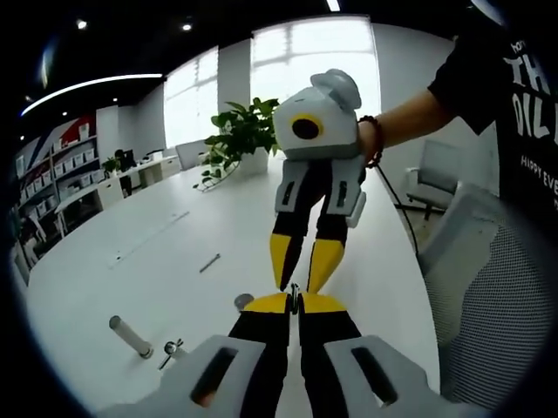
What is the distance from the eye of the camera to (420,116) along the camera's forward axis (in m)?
0.208

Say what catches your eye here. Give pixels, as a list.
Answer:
- grey mesh chair (498, 297)

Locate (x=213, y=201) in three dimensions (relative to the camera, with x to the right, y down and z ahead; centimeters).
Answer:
(-24.5, -3.3, 55.2)

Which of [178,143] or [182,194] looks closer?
[182,194]

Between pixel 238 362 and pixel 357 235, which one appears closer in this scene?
pixel 238 362

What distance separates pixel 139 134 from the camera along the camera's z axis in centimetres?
369.8

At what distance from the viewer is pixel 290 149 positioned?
0.169 metres

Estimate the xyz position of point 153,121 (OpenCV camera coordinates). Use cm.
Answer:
(-356.1, -235.5, 337.6)

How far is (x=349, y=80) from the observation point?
123 mm

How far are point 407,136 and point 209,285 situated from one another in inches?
14.80

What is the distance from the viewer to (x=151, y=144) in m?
3.669

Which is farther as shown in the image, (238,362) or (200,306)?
(200,306)

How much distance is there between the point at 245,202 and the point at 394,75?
7.965 ft

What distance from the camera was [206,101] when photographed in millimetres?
2739

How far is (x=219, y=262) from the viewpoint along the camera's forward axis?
0.956ft

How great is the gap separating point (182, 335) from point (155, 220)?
40.9 cm

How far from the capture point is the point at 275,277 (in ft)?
0.490

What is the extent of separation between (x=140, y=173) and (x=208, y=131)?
1.686 metres
